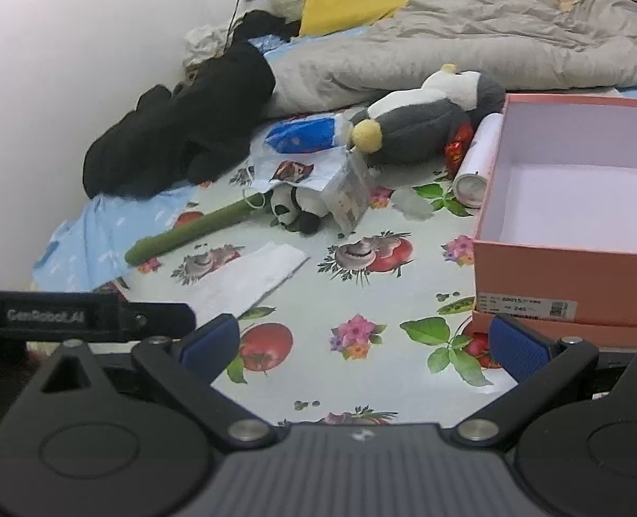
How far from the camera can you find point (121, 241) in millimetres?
740

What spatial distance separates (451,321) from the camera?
386mm

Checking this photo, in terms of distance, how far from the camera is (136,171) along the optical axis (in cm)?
84.9

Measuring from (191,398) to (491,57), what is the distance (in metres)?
0.862

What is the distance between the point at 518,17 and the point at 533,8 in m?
0.073

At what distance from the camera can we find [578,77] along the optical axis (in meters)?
0.627

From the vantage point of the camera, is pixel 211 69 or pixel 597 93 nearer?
pixel 597 93

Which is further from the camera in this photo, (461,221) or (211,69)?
(211,69)

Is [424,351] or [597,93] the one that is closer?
[424,351]

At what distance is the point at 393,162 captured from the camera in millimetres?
604

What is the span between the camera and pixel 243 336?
0.461m

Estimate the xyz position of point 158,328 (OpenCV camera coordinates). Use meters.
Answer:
(-0.081, 0.036, 0.185)

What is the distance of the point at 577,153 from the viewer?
484mm

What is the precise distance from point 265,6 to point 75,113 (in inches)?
50.87

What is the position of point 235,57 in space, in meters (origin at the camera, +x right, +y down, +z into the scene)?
(-0.204, -0.461, 0.811)

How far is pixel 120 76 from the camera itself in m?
1.514

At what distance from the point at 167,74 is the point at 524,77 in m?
1.786

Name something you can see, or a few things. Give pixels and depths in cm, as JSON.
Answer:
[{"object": "open salmon-pink cardboard shoebox", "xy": [617, 275], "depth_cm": 24.1}]
